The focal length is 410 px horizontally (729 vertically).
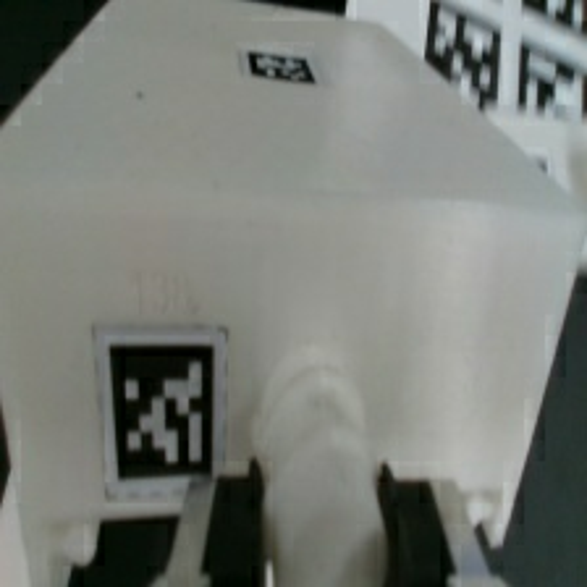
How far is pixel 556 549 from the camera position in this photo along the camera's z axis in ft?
0.685

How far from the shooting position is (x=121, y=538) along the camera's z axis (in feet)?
0.621

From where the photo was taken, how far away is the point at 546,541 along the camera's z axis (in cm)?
20.9

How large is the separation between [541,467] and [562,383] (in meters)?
0.030

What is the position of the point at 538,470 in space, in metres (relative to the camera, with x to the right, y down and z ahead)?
(0.125, 0.053, 0.215)

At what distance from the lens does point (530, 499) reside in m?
0.212

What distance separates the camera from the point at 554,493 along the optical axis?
214mm

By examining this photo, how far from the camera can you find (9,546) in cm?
16.5

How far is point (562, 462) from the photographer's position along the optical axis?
21.7cm

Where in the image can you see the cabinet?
(289, 210)

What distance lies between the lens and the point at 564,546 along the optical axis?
0.209 metres

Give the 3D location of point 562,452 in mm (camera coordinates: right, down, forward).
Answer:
(139, 48, 218)
